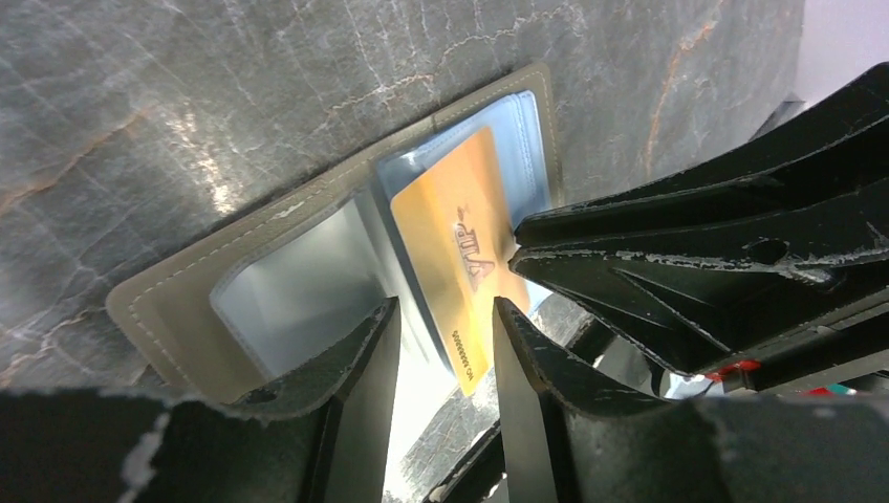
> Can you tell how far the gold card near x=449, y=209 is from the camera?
~149 mm
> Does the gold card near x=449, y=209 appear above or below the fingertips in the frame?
above
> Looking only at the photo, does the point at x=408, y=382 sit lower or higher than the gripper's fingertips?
lower
